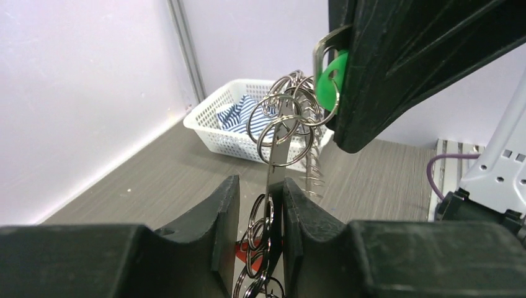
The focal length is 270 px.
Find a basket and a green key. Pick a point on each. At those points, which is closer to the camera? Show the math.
Basket: pixel (227, 143), depth ≈ 61.4 cm
Green key: pixel (335, 71), depth ≈ 9.3 cm
Compare the depths: 9.3 < 61.4
Closer to the camera: green key
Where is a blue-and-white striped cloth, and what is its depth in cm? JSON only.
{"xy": [234, 113], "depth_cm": 74.2}
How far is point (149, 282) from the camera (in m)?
0.040
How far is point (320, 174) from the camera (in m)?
0.572
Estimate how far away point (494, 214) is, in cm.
29.7
